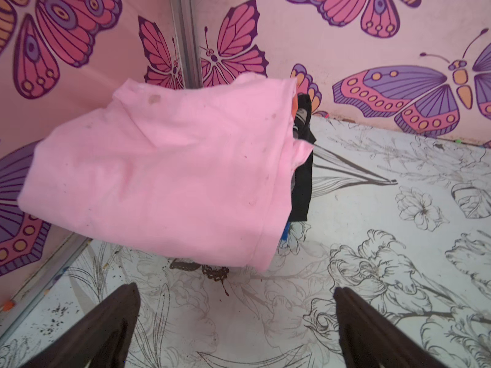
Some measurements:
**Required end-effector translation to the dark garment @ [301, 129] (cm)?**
Should be 8.5 centimeters right, 2.2 centimeters up and 20.5 centimeters forward.

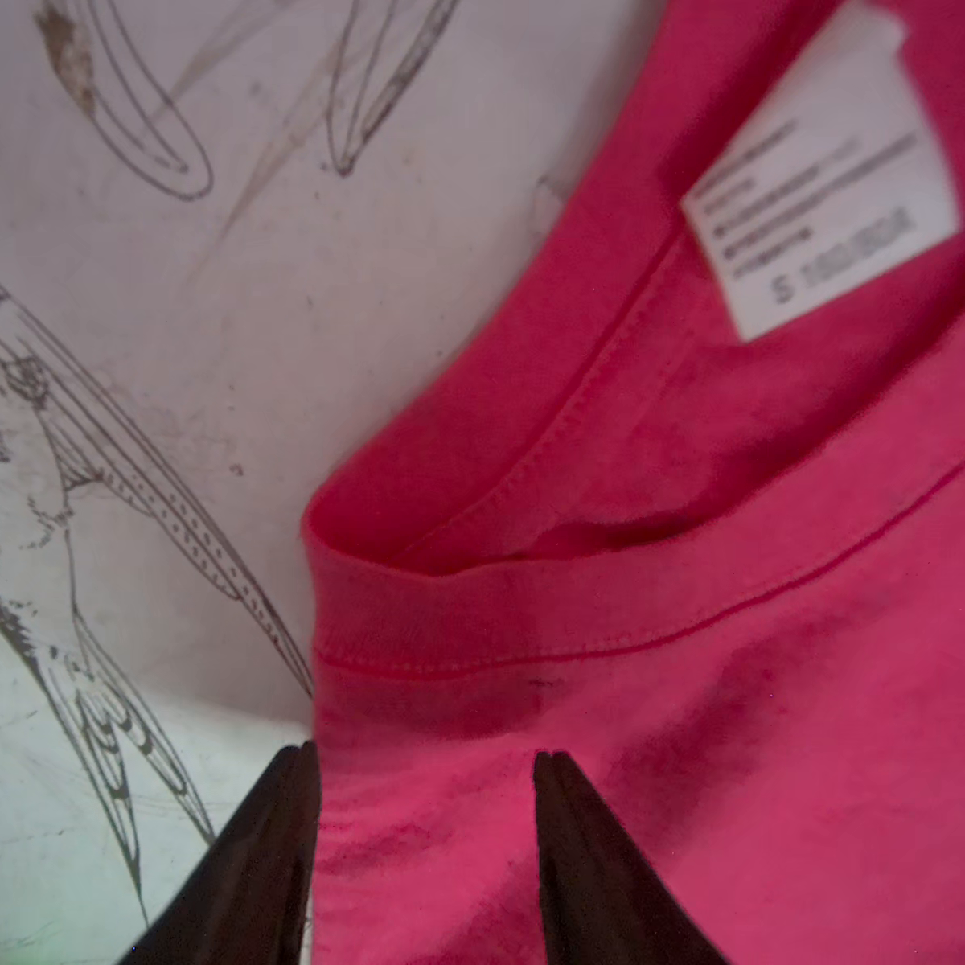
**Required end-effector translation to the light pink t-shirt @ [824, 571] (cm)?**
Should be 6.5 centimeters right, 3.5 centimeters up and 0.9 centimeters forward.

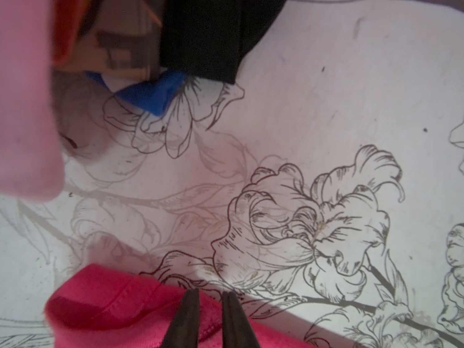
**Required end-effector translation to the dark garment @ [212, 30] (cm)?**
Should be 0.0 centimeters left, 9.9 centimeters up and 1.9 centimeters forward.

